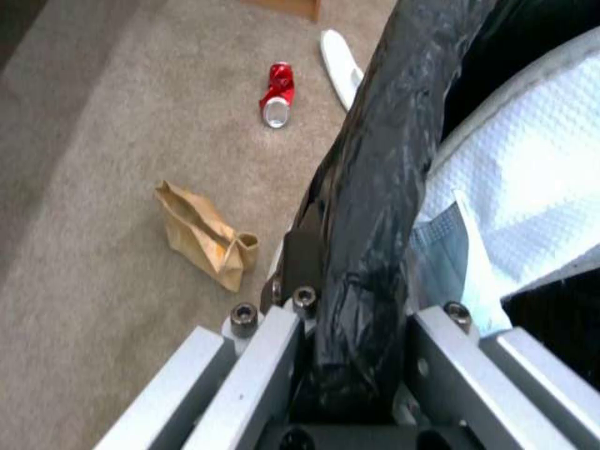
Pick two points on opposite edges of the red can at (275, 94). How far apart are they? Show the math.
Real span ≈ 5.9 cm
Endpoints: (266, 92), (293, 98)
Span in the image = √((293 − 266)² + (98 − 92)²) = 28 px
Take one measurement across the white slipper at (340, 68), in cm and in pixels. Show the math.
Real span ≈ 7.3 cm
Endpoints: (328, 74), (355, 61)
Span in the image = √((355 − 328)² + (74 − 61)²) = 30 px
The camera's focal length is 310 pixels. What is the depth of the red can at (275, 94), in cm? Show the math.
Depth = focal length × real span / span in the image = 310 × 5.9 / 28 = 65.3 cm
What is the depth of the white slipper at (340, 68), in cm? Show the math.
Depth = focal length × real span / span in the image = 310 × 7.3 / 30 = 75.4 cm
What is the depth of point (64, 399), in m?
0.394
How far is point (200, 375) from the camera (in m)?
0.072
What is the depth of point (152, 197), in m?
0.530
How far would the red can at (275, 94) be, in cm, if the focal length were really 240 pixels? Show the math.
Depth = focal length × real span / span in the image = 240 × 5.9 / 28 = 50.6 cm
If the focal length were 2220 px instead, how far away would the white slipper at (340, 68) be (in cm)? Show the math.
Depth = focal length × real span / span in the image = 2220 × 7.3 / 30 = 540.2 cm
